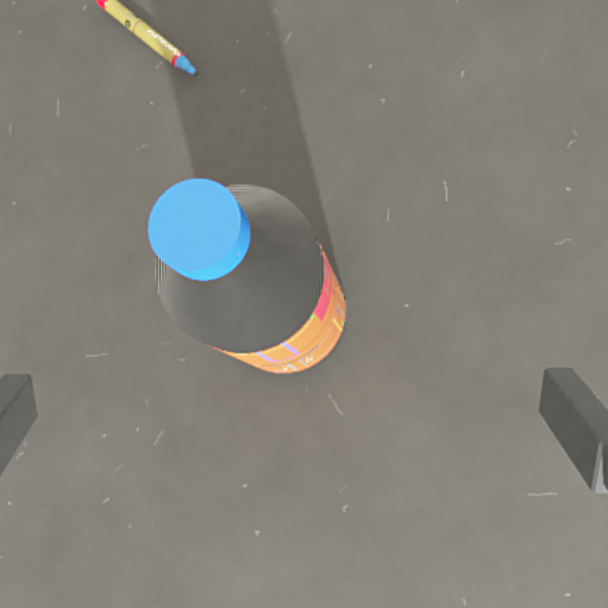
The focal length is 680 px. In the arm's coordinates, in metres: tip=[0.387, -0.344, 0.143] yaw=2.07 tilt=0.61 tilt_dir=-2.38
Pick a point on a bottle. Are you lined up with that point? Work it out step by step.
Bottle: at (246, 276)
Going straight down, the gripper lands at: (362, 418)
Gap right in the picture ≈ -0.026 m
Gap up in the picture ≈ 0.044 m
Picture right, in the arm's axes = (cos(yaw), sin(yaw)) = (cos(2.07), sin(2.07)) = (-0.479, 0.878)
Picture up, in the arm's axes = (-sin(yaw), cos(yaw)) = (-0.878, -0.479)
Move = gap right · picture right + gap up · picture up = -0.026 · (-0.479, 0.878) + 0.044 · (-0.878, -0.479) = (-0.026, -0.044) m
Target = tip + move = (0.387, -0.344) + (-0.026, -0.044) = (0.361, -0.388) m
Distance to move = √((-0.026)² + (-0.044)²) = 0.051 m
Lined up (within 0.02 m)? 0.051 ≥ 0.02, so no
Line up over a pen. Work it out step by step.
Pen: at (146, 32)
Going straight down, the gripper lands at: (362, 418)
Gap right in the picture ≈ -0.124 m
Gap up in the picture ≈ 0.236 m
Picture right, in the arm's axes = (cos(yaw), sin(yaw)) = (cos(2.07), sin(2.07)) = (-0.479, 0.878)
Picture up, in the arm's axes = (-sin(yaw), cos(yaw)) = (-0.878, -0.479)
Move = gap right · picture right + gap up · picture up = -0.124 · (-0.479, 0.878) + 0.236 · (-0.878, -0.479) = (-0.148, -0.222) m
Target = tip + move = (0.387, -0.344) + (-0.148, -0.222) = (0.239, -0.566) m
Distance to move = √((-0.148)² + (-0.222)²) = 0.267 m
Lined up to begin with (within 0.02 m)? 0.267 ≥ 0.02, so no
